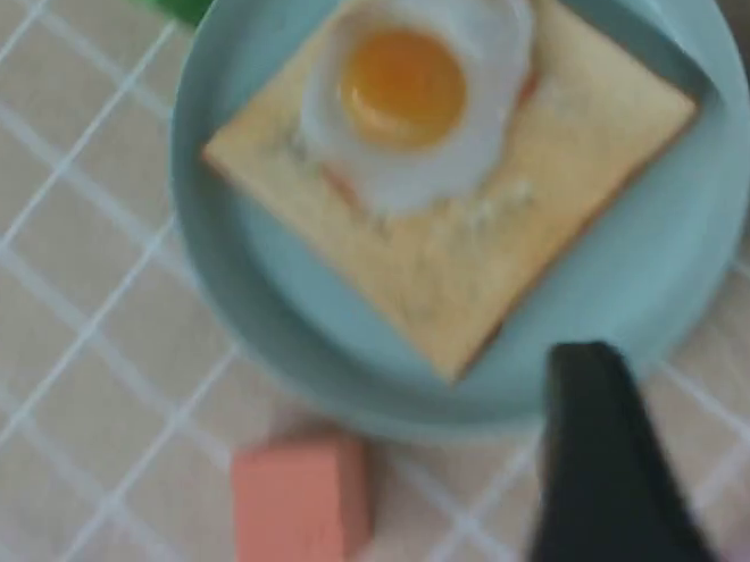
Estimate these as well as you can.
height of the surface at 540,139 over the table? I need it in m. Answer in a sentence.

Its height is 0.020 m.

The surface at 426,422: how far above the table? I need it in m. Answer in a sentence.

It's 0.016 m up.

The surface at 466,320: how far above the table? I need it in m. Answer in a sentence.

Its height is 0.017 m.

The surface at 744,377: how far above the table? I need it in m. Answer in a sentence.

Its height is 0.000 m.

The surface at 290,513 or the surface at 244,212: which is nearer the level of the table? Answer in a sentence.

It's the surface at 244,212.

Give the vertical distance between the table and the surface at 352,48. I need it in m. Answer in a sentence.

It's 0.023 m up.

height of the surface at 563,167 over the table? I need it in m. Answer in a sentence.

It's 0.019 m up.

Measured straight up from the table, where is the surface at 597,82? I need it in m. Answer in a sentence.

Its height is 0.020 m.

